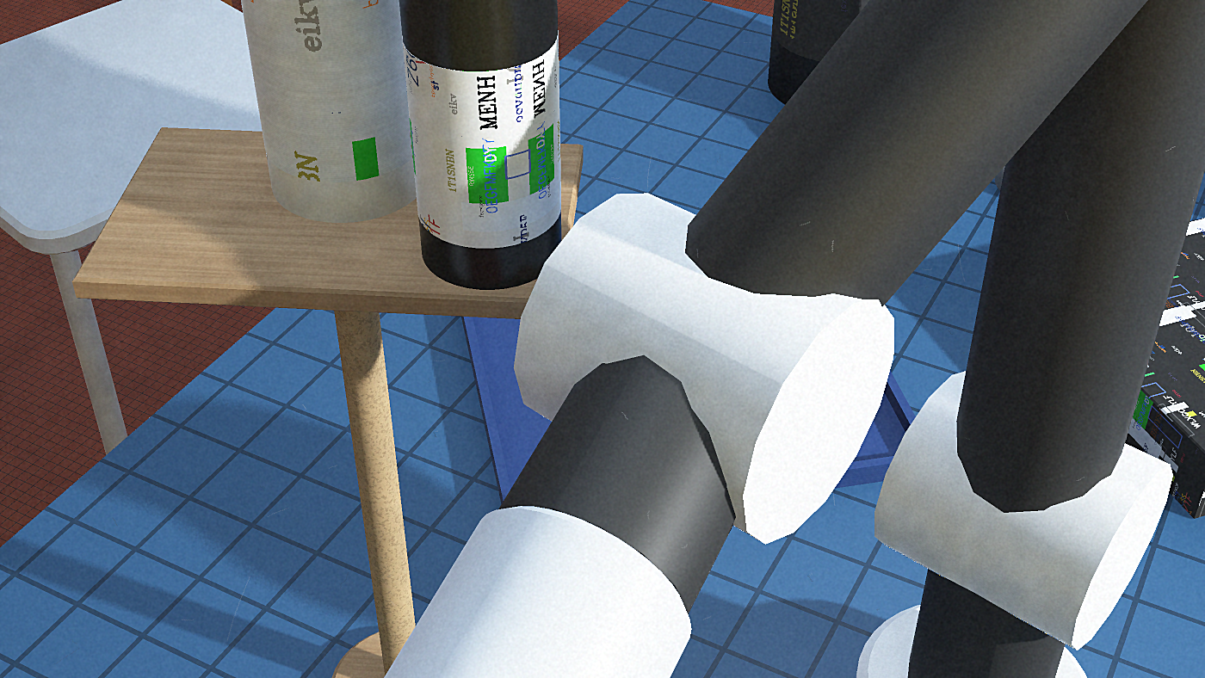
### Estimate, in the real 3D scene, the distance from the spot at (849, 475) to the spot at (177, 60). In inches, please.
About 51.5 inches

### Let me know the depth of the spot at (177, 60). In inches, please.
About 70.7 inches

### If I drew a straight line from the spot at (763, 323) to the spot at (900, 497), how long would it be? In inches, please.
About 6.7 inches

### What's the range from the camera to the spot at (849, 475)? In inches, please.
About 28.2 inches

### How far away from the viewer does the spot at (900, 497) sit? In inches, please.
About 20.2 inches

